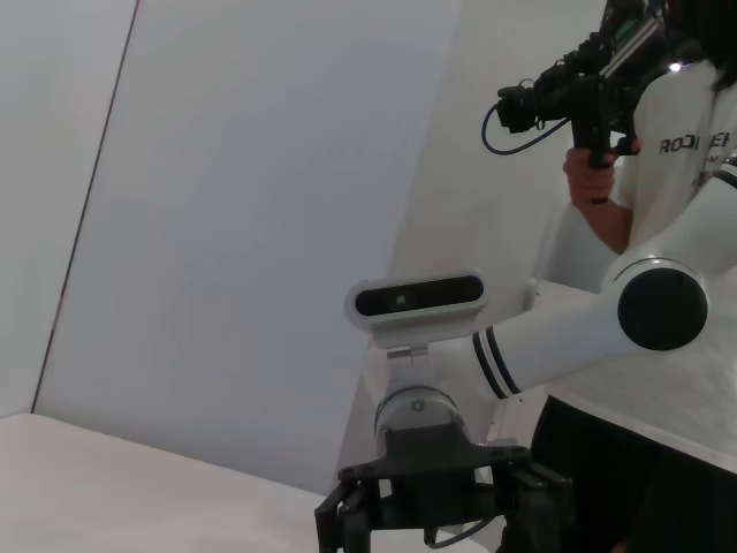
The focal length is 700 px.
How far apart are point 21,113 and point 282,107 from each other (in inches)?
11.74

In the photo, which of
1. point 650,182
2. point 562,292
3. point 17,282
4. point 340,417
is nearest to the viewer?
point 17,282

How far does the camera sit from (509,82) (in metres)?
1.903

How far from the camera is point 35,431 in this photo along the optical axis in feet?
2.648

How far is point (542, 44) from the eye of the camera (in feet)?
6.237

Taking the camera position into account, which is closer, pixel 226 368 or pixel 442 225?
pixel 226 368

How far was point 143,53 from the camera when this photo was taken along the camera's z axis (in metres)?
0.848

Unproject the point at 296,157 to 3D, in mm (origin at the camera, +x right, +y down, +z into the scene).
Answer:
(-79, -151, 866)

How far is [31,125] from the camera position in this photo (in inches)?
27.70

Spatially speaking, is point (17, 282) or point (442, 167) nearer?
point (17, 282)

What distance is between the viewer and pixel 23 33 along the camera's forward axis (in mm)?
655

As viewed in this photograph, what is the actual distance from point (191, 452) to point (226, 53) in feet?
1.608

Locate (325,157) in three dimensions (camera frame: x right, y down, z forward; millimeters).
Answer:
(-44, -152, 869)

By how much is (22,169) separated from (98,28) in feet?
0.620

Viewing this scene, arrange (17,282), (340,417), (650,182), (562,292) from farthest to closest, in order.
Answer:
1. (562,292)
2. (650,182)
3. (340,417)
4. (17,282)

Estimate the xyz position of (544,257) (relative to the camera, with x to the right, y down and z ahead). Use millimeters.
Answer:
(522, -64, 2002)

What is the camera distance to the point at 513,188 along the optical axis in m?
1.895

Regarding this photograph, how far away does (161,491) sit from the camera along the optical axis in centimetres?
73.9

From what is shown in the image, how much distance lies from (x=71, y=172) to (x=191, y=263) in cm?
16.8

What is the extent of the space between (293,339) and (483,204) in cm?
113.7

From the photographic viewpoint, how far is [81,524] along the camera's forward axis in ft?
2.037

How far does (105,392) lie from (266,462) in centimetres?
21.4

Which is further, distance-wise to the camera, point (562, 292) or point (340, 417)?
point (562, 292)
